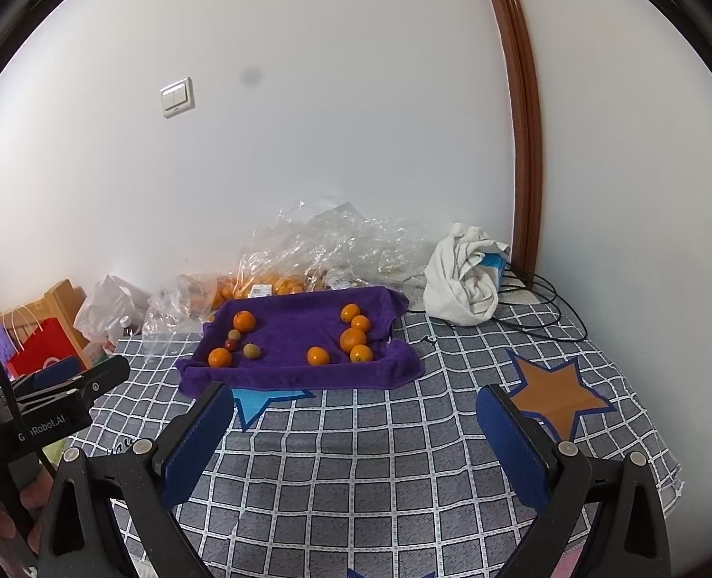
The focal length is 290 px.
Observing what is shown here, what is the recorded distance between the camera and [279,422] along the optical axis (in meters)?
0.348

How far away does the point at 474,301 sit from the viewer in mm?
461

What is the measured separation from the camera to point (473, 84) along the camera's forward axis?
510 mm

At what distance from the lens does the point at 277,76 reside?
496 mm

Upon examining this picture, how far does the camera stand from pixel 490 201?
64.5cm

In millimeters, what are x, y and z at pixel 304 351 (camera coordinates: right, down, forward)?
(-82, 100, 459)

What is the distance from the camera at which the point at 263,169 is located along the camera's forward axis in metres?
0.599

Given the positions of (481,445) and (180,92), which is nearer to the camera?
(481,445)

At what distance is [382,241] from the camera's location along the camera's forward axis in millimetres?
623

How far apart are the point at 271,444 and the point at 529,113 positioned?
2.615 ft

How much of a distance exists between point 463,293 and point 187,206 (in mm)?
651

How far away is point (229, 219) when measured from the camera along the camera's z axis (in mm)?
646

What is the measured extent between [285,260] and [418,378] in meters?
0.405

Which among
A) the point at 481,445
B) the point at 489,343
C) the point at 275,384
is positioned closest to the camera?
the point at 481,445

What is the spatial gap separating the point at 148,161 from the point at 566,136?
0.960 metres

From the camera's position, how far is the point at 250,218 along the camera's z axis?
0.649 metres

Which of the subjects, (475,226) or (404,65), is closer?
(404,65)

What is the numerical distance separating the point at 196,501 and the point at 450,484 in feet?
0.940

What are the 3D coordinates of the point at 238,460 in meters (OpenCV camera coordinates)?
(-0.145, 0.207, 0.291)

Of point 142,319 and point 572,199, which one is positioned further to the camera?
point 142,319

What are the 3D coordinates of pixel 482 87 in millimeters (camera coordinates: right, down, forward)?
(291, -470, 512)

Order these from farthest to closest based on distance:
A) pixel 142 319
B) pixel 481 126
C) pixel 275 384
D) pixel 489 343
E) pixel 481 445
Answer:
1. pixel 142 319
2. pixel 481 126
3. pixel 489 343
4. pixel 275 384
5. pixel 481 445

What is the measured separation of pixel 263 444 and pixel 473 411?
0.261m
